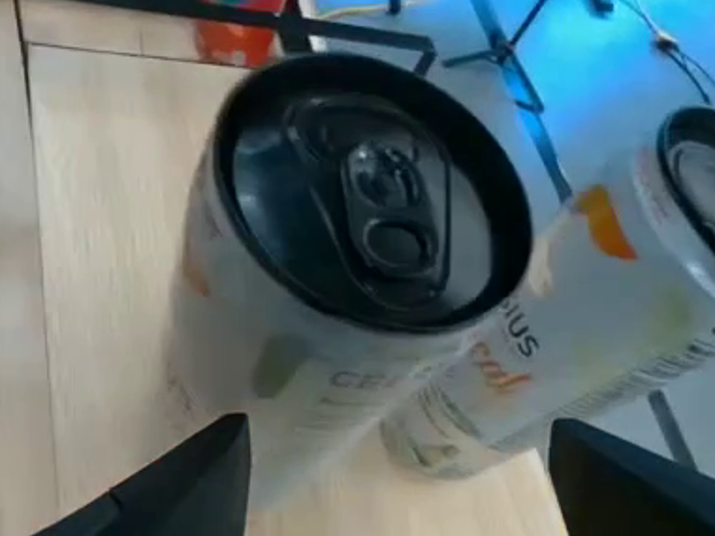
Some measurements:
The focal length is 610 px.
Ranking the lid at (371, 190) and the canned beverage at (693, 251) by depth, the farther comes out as the canned beverage.
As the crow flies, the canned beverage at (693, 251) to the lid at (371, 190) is 7.5 cm.
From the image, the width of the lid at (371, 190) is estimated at 5.3 cm.
